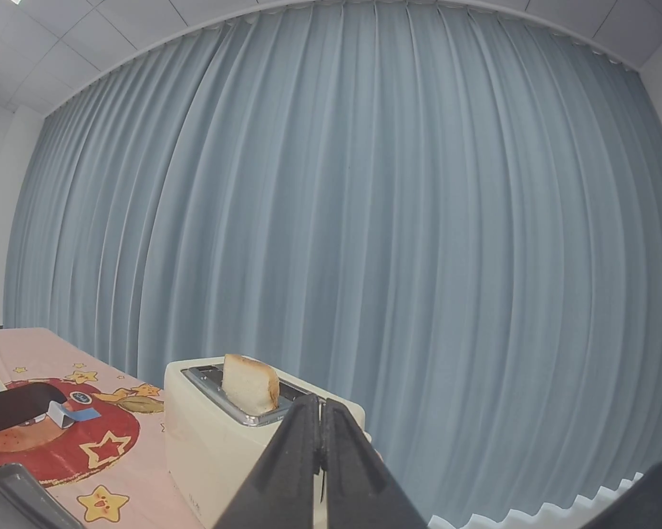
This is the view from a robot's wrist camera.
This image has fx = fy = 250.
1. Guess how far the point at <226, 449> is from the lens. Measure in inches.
6.0 inches.
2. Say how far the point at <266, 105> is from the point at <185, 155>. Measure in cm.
48.0 centimetres.
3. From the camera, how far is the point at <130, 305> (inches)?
39.8 inches.
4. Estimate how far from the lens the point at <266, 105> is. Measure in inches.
41.4 inches.
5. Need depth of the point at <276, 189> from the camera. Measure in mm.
950 millimetres.
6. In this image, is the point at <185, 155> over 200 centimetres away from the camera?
No.
